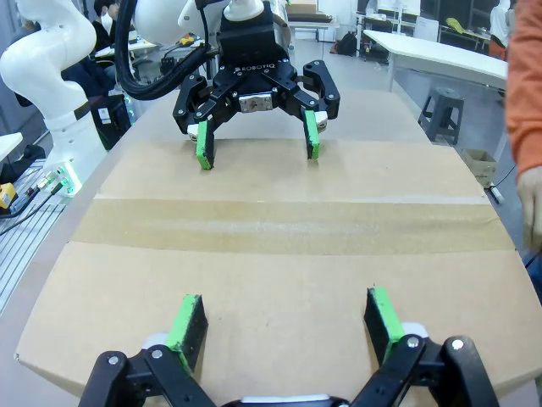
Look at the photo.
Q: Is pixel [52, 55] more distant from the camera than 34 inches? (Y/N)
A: N
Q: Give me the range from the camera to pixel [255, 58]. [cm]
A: ~27.6 centimetres
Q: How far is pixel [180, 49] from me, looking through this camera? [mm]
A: ~1587 millimetres
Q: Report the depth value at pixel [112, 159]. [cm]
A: ~48.6 centimetres
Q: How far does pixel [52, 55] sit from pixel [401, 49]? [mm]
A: ~1281 millimetres
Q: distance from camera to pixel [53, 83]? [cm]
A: ~45.8 centimetres
